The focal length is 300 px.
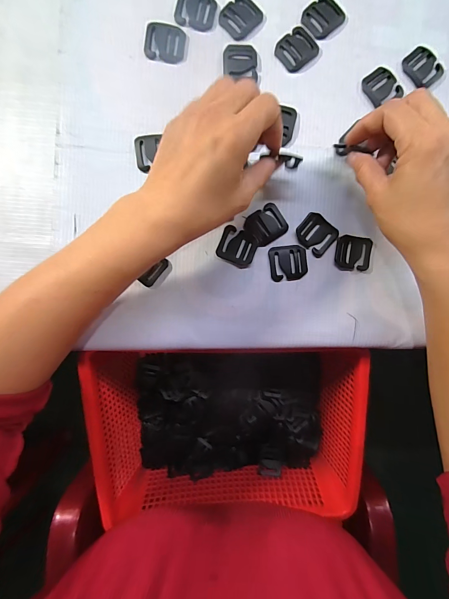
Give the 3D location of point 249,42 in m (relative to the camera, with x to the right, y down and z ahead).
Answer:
(0.024, -0.235, 0.280)

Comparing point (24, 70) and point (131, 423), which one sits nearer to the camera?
point (24, 70)

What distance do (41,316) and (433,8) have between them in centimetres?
43.3

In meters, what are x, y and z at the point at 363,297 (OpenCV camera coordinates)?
(0.134, -0.002, 0.275)

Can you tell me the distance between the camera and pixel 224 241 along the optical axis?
279 mm

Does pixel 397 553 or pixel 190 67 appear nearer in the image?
pixel 190 67

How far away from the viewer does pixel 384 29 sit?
27.6 cm

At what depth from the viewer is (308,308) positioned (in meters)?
0.277

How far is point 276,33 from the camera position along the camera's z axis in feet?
0.916

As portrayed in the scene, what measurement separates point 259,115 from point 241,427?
35.9cm

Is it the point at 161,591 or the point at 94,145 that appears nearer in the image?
the point at 161,591

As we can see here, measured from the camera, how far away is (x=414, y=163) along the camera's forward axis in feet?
0.625

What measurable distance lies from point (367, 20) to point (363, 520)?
23.45 inches

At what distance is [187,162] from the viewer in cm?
19.5

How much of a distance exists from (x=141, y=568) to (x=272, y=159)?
0.971ft

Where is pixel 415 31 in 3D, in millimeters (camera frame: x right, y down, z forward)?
(180, -250, 274)

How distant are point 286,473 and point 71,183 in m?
0.426

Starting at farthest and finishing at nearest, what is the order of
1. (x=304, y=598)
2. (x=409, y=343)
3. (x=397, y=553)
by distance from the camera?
1. (x=397, y=553)
2. (x=409, y=343)
3. (x=304, y=598)

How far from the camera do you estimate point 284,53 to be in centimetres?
27.7

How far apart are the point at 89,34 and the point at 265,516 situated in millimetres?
443

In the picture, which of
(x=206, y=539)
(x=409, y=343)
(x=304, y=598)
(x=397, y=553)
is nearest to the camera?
(x=304, y=598)

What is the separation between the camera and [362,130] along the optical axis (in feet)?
0.747

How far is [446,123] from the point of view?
193 mm
